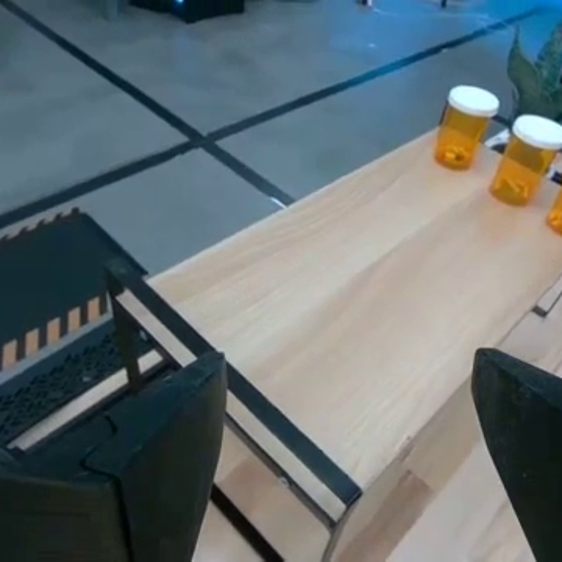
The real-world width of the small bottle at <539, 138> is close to 3.8 cm.
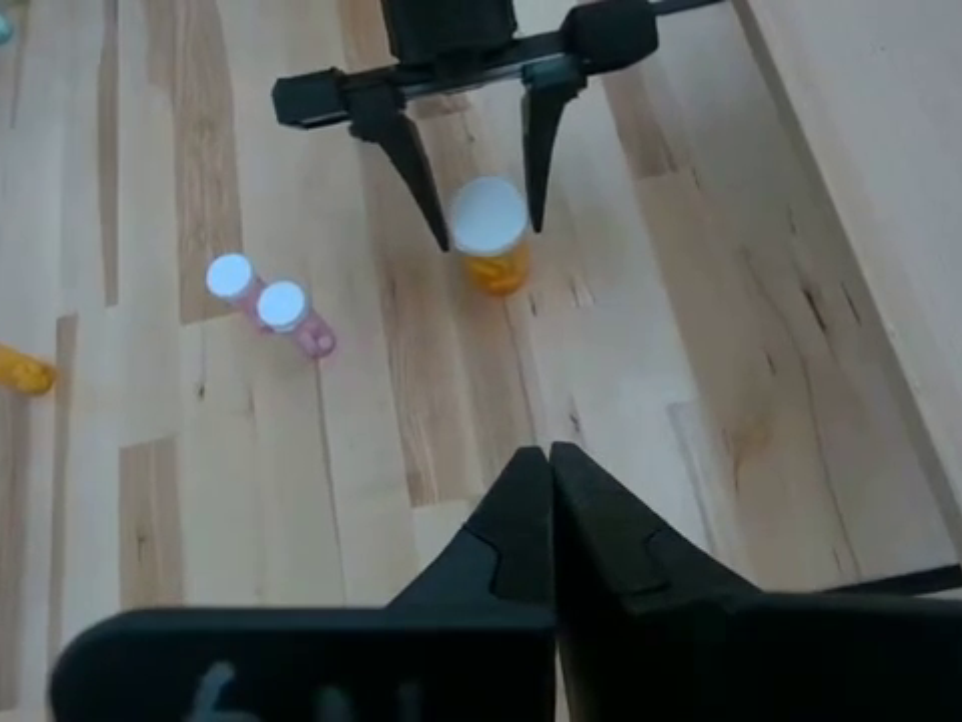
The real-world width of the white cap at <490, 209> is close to 4.0 cm.
